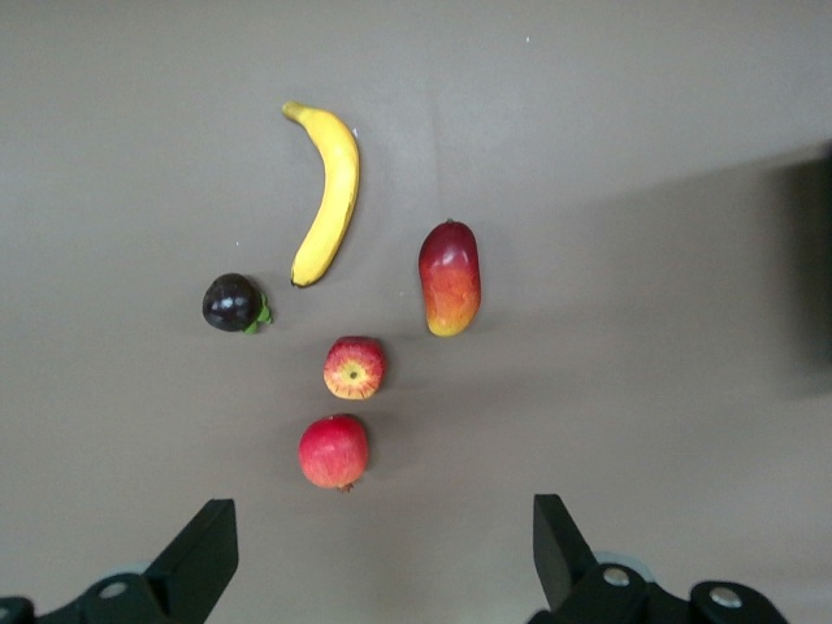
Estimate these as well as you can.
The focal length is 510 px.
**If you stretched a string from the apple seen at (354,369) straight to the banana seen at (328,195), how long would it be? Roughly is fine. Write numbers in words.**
Eighteen centimetres

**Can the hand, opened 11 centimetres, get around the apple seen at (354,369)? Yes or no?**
Yes

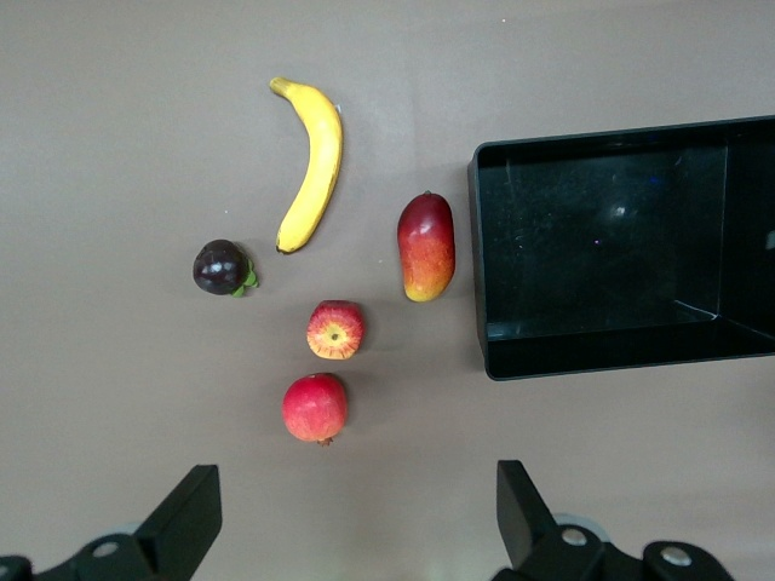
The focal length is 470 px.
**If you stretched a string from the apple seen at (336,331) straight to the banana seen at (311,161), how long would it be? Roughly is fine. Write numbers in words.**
Eighteen centimetres

